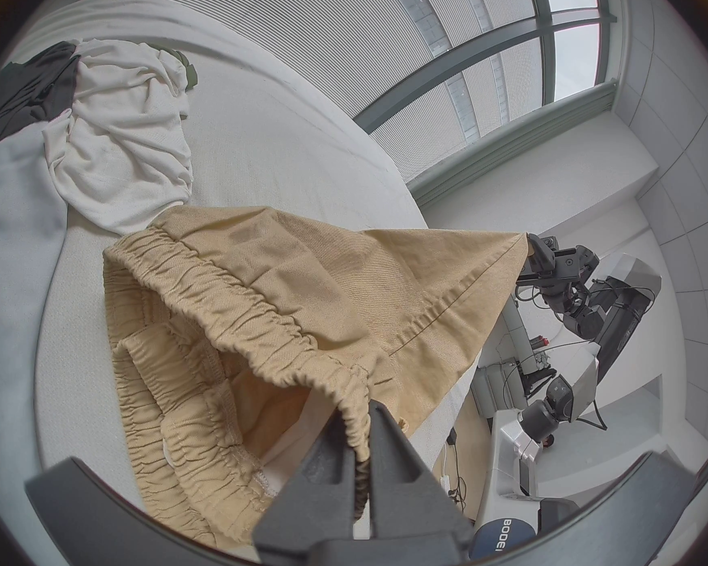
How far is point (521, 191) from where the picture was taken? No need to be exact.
1.5 m
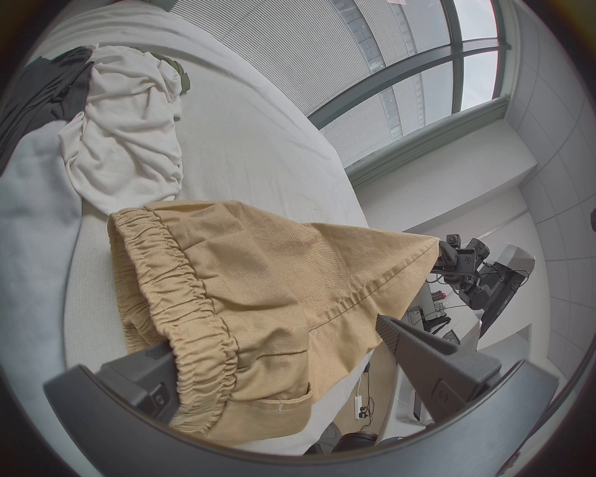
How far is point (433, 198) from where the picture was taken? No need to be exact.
1.5 m
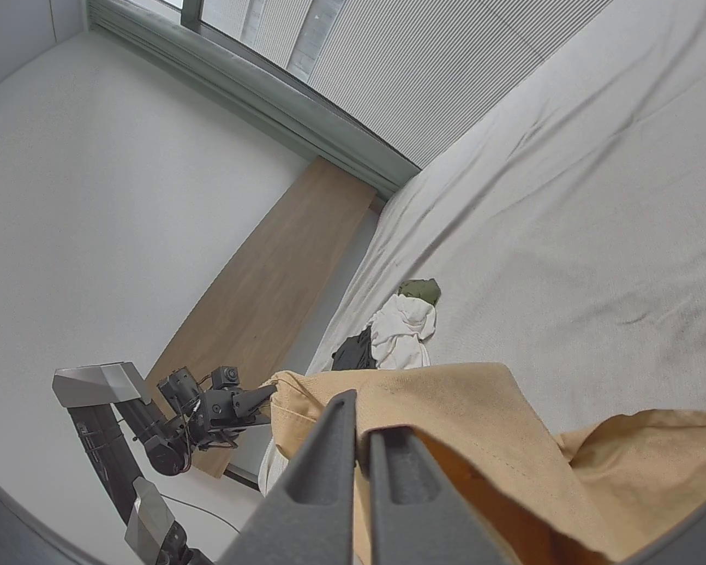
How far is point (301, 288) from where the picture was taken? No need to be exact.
1.2 m
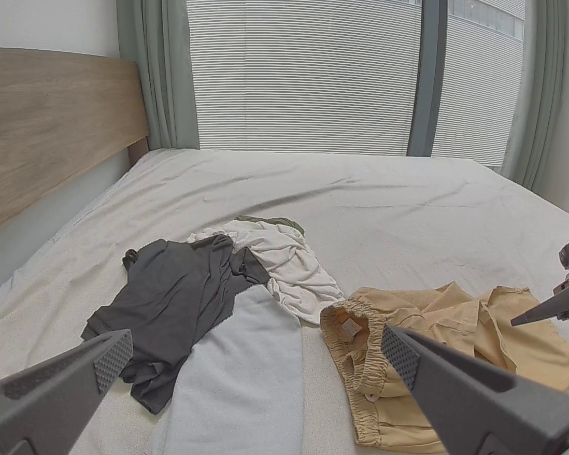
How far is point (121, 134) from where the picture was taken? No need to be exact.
1.0 m
